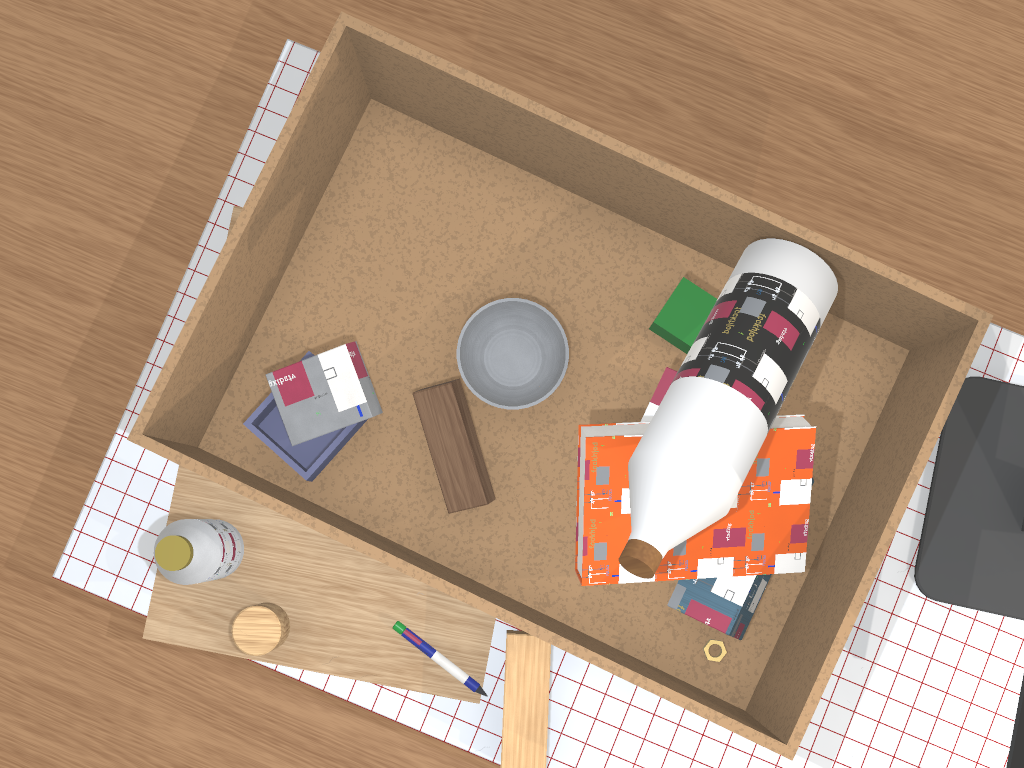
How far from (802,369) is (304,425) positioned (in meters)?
0.481

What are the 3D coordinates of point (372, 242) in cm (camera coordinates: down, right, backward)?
(-13.8, -13.6, -145.5)

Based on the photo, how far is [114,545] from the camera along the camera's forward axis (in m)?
1.432

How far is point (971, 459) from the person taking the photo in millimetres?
1428

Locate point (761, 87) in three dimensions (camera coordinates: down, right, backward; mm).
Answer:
(-417, 351, -2094)

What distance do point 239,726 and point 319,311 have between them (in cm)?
79.8

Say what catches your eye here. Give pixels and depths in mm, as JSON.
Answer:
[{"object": "cylinder", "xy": [260, 628], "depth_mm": 1367}, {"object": "box", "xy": [324, 393], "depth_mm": 1374}]

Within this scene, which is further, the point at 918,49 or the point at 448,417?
the point at 918,49

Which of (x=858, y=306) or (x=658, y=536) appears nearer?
(x=658, y=536)

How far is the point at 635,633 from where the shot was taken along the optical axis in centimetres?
142.0

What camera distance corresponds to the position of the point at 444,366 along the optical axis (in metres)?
1.444

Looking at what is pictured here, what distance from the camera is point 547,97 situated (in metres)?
2.093

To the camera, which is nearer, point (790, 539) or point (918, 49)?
point (790, 539)

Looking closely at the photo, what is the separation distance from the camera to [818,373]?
1443mm

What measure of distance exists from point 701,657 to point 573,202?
1.497 ft

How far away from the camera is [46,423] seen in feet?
6.734

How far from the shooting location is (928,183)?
81.92 inches

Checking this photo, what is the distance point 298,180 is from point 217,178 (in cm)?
78.5
